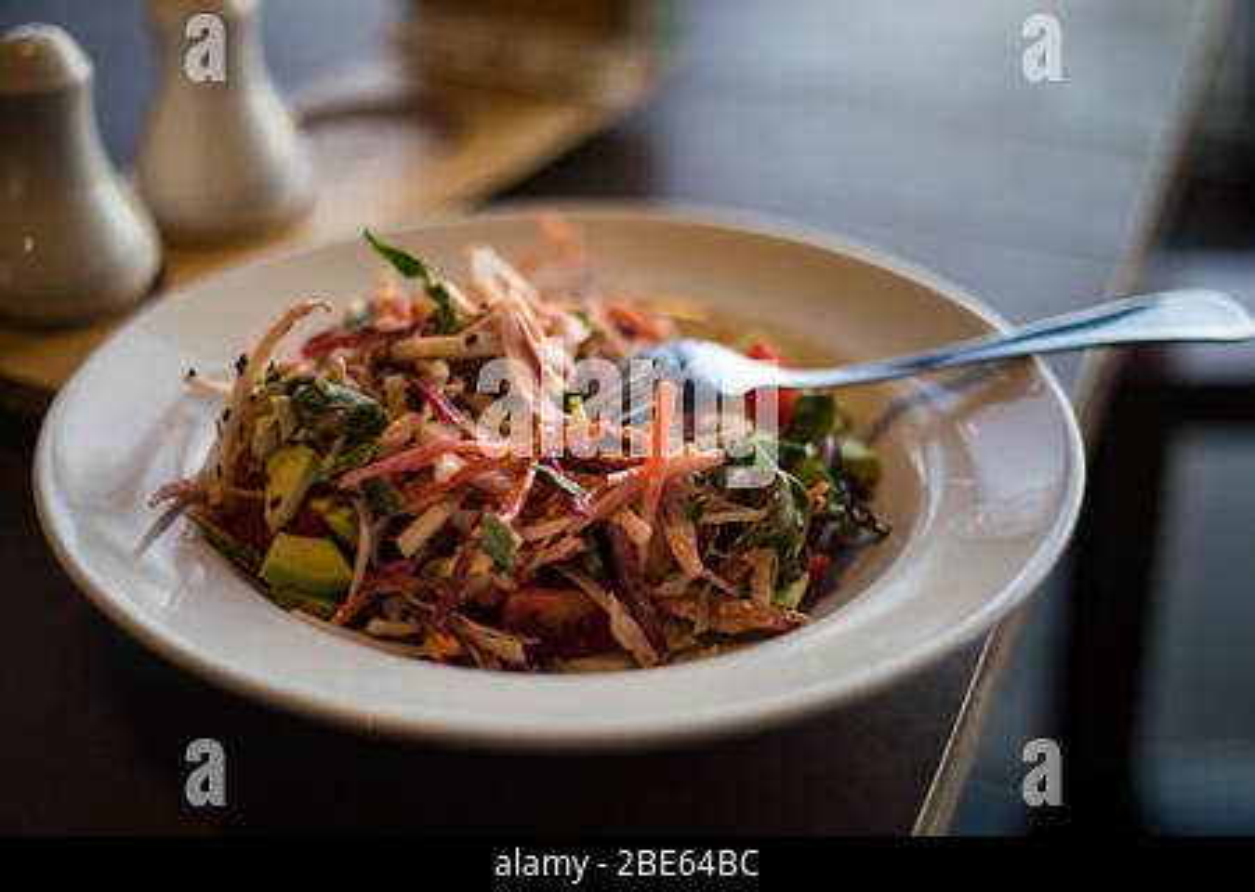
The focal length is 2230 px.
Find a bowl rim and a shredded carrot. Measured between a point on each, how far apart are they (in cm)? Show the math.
Bowl rim: at (587, 734), depth: about 49.3 cm
Shredded carrot: at (659, 450), depth: about 58.6 cm
Gap in the image plane: about 6.5 cm
Depth gap = 58.6 - 49.3 = 9.3 cm
Straight-line distance = sqrt(gap in the image plane^2 + depth gap^2) = sqrt(6.5^2 + 9.3^2) = 11.3 cm
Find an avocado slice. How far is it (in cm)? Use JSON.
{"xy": [305, 567], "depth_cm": 57.8}
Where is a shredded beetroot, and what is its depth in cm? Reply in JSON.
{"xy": [637, 589], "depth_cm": 57.8}
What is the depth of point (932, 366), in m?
0.651
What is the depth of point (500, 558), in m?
0.565
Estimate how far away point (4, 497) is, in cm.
65.5
